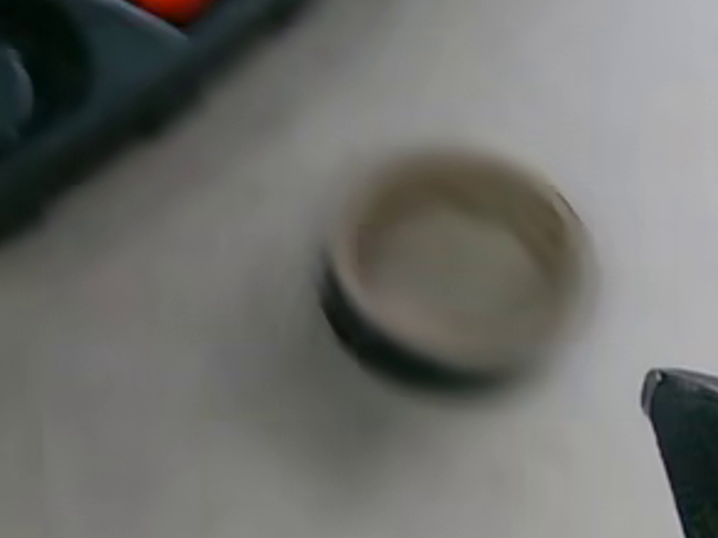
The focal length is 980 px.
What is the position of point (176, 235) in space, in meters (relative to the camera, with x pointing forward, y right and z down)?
(0.200, -0.038, -0.007)

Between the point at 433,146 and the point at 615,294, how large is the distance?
48 mm

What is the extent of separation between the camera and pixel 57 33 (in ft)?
0.668

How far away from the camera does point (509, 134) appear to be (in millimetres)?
219

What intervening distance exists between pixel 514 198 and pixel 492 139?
1.9 cm

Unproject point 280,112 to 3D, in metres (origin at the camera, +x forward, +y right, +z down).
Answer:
(0.216, -0.018, -0.034)

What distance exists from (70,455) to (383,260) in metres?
0.072

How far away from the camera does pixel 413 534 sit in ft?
0.580

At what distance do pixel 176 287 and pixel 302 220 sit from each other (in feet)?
0.099

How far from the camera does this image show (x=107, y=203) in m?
0.202

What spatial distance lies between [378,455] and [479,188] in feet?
0.193

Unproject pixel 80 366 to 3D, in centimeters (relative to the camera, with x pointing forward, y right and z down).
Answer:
(18.4, -5.4, 1.9)

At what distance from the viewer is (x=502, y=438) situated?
0.615ft

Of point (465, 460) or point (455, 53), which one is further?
point (455, 53)

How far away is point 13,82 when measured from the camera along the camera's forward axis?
0.649 ft

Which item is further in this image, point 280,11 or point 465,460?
point 280,11

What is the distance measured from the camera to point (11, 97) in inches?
7.72

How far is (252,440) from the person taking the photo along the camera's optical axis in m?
0.182

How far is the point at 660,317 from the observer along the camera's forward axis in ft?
0.659

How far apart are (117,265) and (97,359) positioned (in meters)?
0.021
